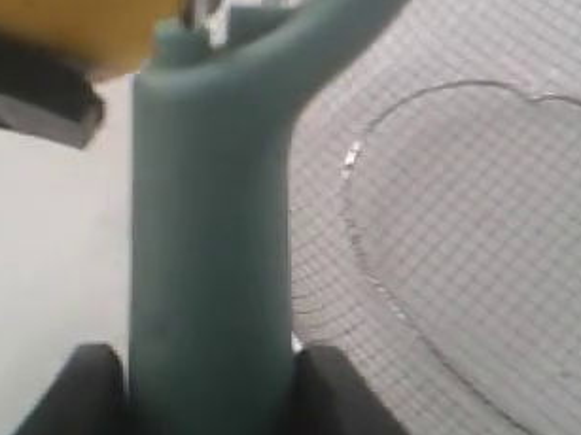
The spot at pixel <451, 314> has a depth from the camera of 372 millimetres.
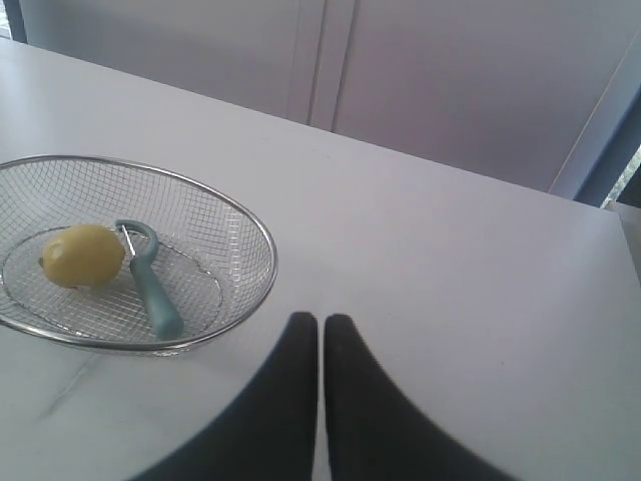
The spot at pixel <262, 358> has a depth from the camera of 439 millimetres.
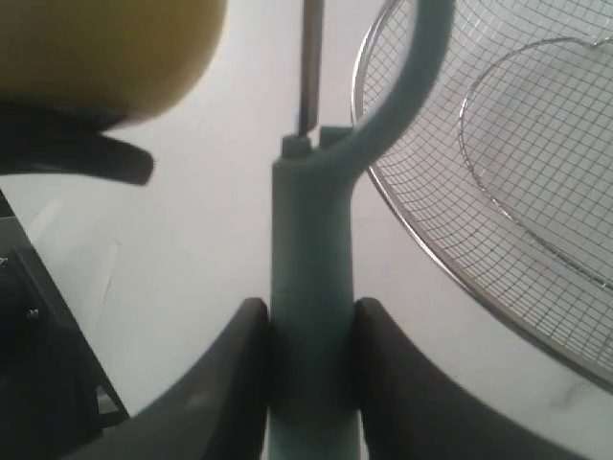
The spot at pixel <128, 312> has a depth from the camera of 379 millimetres.
